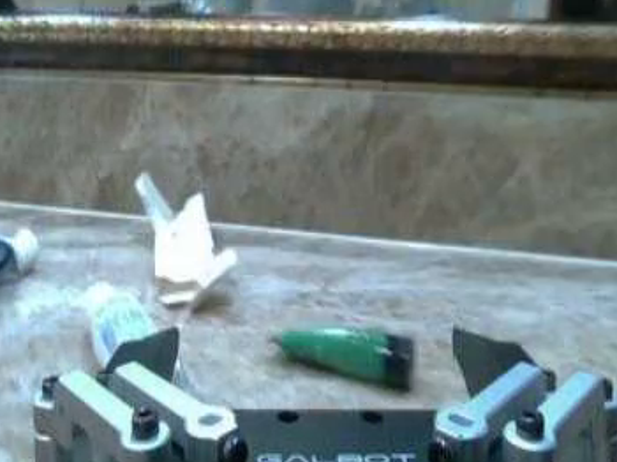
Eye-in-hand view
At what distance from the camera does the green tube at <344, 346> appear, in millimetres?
Around 392 millimetres

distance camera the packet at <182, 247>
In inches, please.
Around 21 inches

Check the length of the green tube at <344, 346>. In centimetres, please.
Around 9 centimetres

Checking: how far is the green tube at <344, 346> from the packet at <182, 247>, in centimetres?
Around 20 centimetres

